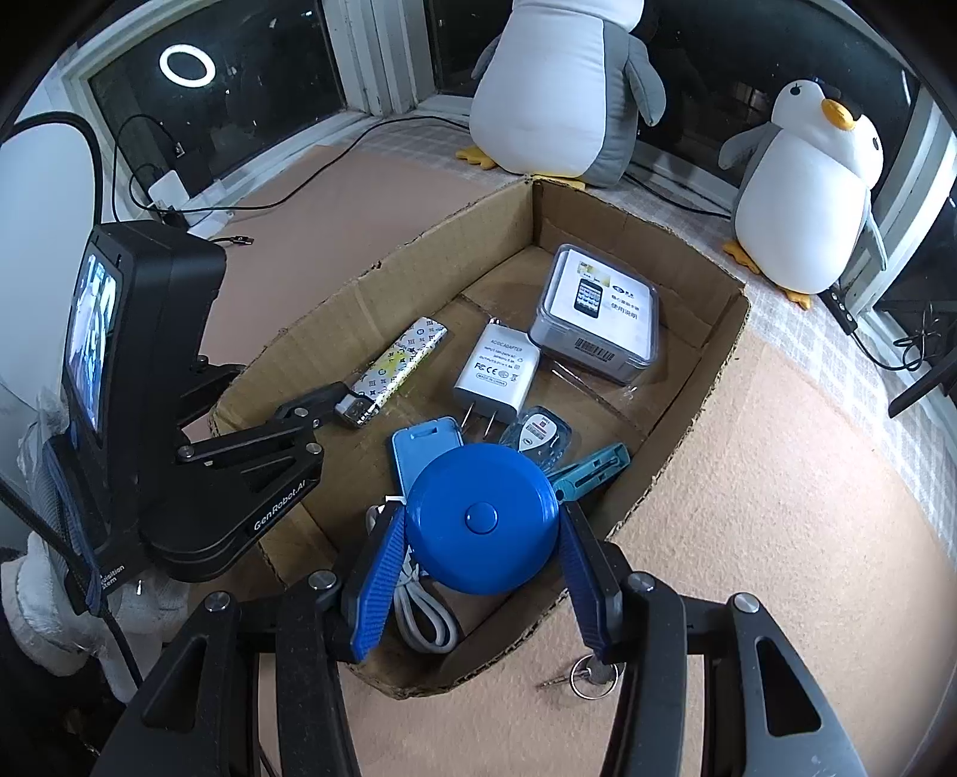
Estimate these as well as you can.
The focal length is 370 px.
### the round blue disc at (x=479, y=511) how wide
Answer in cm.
Around 4.7cm.

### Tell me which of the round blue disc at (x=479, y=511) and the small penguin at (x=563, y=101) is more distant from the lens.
The small penguin.

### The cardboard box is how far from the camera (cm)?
Around 24.3cm.

